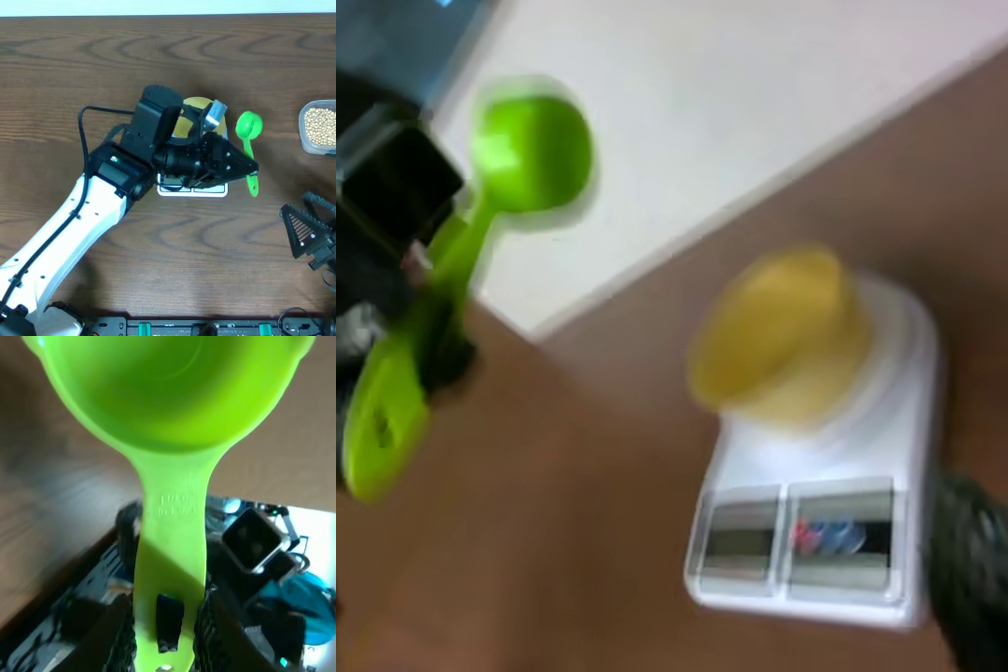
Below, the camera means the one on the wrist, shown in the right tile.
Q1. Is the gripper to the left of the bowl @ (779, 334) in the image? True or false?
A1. true

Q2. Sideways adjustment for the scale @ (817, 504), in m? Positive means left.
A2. -0.116

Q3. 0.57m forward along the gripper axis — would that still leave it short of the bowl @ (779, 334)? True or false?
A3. false

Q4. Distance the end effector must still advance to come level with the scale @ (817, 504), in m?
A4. 0.193

